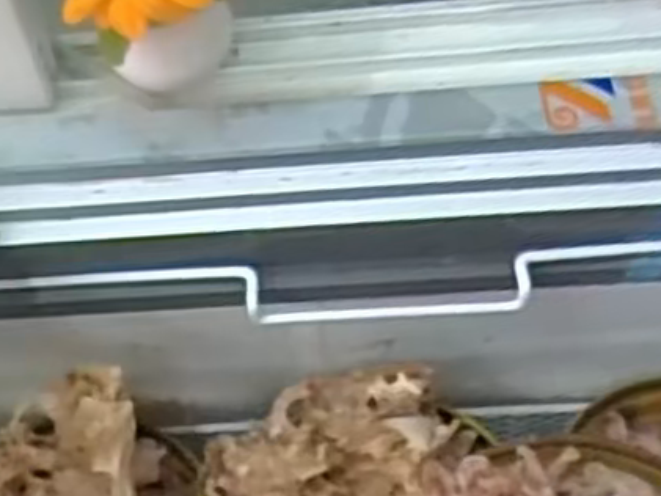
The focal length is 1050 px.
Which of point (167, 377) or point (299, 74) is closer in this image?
point (299, 74)

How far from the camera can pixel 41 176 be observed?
572 millimetres

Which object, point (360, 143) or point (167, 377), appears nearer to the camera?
point (360, 143)

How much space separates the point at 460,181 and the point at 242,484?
225mm

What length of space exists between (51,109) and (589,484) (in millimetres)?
374

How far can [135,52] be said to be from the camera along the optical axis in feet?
1.811

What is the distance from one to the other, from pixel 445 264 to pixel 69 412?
9.71 inches

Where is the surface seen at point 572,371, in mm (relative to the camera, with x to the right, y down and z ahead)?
(162, 83, 740)

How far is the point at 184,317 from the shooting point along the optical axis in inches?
26.06

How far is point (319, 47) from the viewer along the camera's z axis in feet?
2.087

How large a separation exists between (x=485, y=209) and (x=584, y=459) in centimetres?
15.6

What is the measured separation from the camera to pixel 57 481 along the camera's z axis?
64.1 cm

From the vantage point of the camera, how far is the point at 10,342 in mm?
700

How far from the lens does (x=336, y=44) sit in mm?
638

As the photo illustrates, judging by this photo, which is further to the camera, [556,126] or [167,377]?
[167,377]

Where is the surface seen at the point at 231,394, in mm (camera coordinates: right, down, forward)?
(-67, 99, 711)

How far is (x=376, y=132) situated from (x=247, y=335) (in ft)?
0.569

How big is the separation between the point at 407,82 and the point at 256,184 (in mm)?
111

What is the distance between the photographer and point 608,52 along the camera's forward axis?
621 mm

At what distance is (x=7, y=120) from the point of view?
23.03 inches

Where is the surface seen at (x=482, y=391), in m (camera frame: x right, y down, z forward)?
(0.103, 0.098, 0.743)
